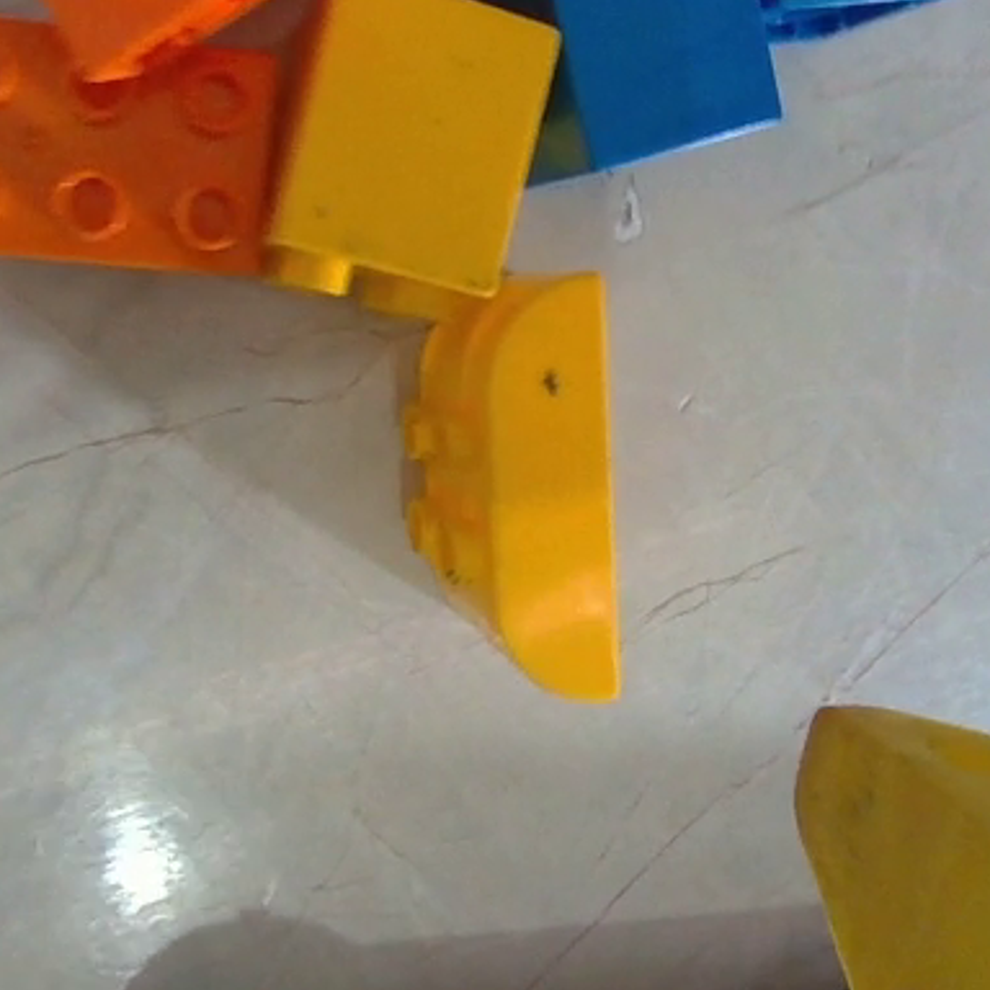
1. camera frame: the location of the orange plate located at column 86, row 176 relative to the yellow cube located at column 413, row 130, as left/right, up/down, forward/back distances? Measure in millimeters.
left: 43, down: 6 and back: 1
2. The yellow curved brick located at column 519, row 485 is the target. Which way does the orange plate located at column 86, row 176 have to move in the image to reach it, right or left?
right
3. Considering only the vertical axis of the image, is the yellow curved brick located at column 519, row 485 down or up from the orange plate located at column 86, row 176?
down
